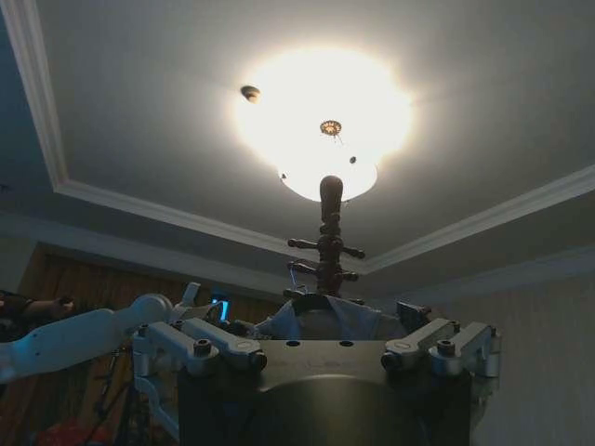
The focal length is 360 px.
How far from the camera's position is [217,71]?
2.029 meters

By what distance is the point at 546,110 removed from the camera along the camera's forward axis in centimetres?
201.5

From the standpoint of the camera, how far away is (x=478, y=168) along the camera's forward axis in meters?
2.561

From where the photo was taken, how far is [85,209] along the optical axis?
11.851ft

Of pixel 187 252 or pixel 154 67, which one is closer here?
pixel 154 67

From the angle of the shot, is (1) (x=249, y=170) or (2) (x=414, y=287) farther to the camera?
(2) (x=414, y=287)

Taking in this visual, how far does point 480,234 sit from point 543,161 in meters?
0.940

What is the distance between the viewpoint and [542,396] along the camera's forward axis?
325.2 cm

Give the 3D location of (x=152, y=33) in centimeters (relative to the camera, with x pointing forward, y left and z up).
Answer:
(185.5, 71.9, 98.9)

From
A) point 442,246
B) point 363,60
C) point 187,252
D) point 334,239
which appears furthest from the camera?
point 187,252

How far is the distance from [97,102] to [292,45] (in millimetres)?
1398

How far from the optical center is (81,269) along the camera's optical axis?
179.21 inches

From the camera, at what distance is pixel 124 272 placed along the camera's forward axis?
477.2 centimetres

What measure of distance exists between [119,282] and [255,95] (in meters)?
3.589

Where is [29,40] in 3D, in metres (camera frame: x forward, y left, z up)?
(1.904, 1.390, 0.981)

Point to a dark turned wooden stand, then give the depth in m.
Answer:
(325,252), 1.183 m

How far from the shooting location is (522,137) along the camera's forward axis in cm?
222.8

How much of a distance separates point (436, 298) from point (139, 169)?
3799 mm
